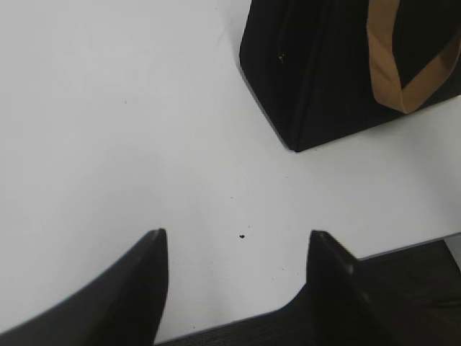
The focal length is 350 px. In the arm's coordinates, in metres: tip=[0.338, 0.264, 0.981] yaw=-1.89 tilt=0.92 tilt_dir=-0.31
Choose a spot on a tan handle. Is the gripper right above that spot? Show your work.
Tan handle: pixel (405, 100)
Spot straight below the gripper: (235, 335)
Gap right in the image ≈ 0.174 m
Gap up in the image ≈ 0.216 m
Image right, in the arm's axes = (cos(yaw), sin(yaw)) = (cos(-1.89), sin(-1.89)) = (-0.314, -0.949)
Image up, in the arm's axes = (-sin(yaw), cos(yaw)) = (0.949, -0.314)
Move = gap right · image right + gap up · image up = 0.174 · (-0.314, -0.949) + 0.216 · (0.949, -0.314) = (0.150, -0.233) m
Target = tip + move = (0.338, 0.264) + (0.150, -0.233) = (0.488, 0.031) m
Distance to move = √(0.150² + (-0.233)²) = 0.277 m
Lined up (within 0.02 m)? 0.277 ≥ 0.02, so no
